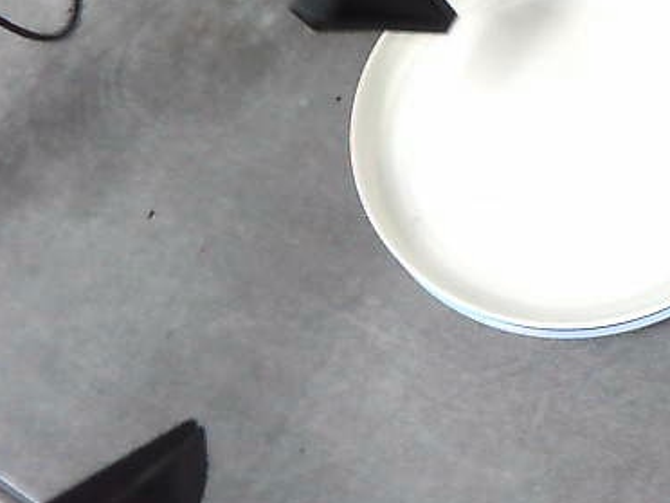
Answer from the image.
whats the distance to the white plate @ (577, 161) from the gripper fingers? 0.285 metres.
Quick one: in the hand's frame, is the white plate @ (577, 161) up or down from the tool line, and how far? Down: 0.030 metres.
